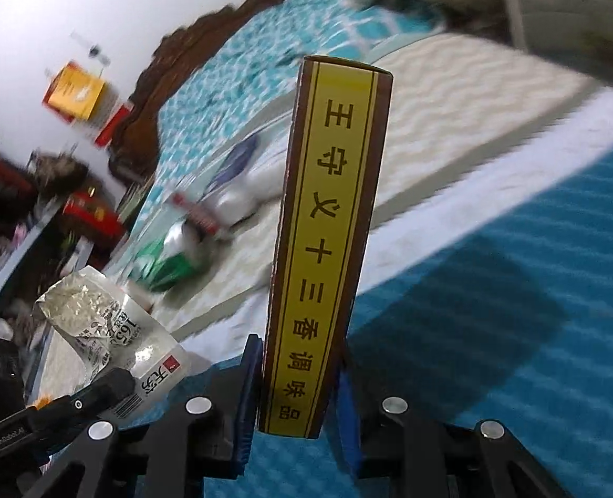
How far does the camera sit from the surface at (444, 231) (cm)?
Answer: about 15.9 cm
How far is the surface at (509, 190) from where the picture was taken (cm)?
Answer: about 14.4 cm
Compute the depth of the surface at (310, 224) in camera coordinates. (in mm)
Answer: about 77 mm
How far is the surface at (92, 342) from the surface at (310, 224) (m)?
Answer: about 0.191 m
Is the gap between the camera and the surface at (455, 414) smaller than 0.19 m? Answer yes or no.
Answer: yes
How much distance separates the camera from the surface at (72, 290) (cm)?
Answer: about 19.5 cm
